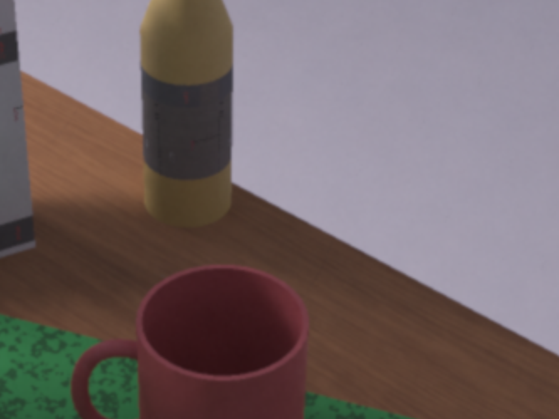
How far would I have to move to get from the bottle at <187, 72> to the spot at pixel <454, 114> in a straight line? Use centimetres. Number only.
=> 170.6
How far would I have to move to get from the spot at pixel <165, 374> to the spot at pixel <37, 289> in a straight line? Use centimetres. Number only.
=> 22.5
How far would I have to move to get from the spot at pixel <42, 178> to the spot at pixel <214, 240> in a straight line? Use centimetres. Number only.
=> 13.8
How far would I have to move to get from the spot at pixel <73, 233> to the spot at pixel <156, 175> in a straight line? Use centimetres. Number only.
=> 7.0
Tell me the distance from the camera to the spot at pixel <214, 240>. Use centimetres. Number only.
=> 103.9
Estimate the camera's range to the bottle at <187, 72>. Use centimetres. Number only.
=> 97.3
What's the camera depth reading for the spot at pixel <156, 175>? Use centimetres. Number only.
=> 103.1
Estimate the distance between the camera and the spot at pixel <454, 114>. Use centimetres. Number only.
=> 264.0
